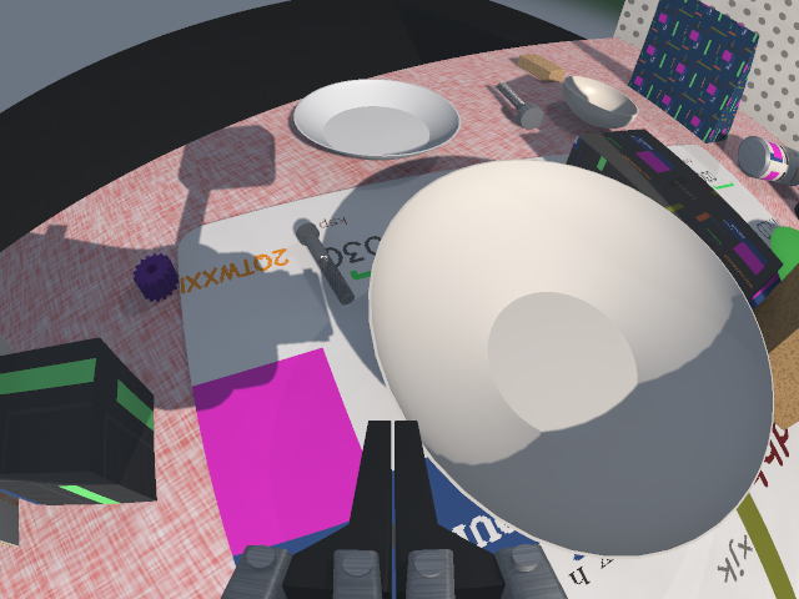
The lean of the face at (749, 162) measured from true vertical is 1°.
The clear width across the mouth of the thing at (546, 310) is 197 millimetres.
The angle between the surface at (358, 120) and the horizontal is 0°.
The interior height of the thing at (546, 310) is 47 millimetres.
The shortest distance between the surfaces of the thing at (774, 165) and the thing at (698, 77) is 35 millimetres.
